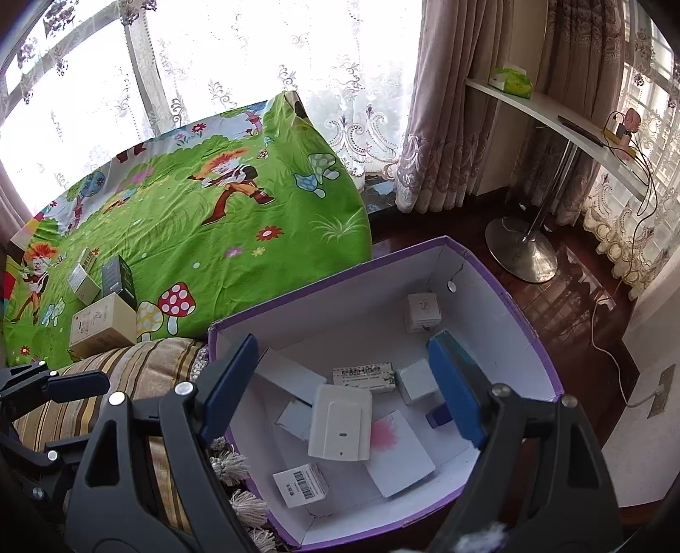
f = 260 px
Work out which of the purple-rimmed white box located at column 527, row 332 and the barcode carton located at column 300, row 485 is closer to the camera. The barcode carton
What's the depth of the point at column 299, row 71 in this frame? 25.1 in
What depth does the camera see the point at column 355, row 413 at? 9.6 in
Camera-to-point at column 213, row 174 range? 18.1 in
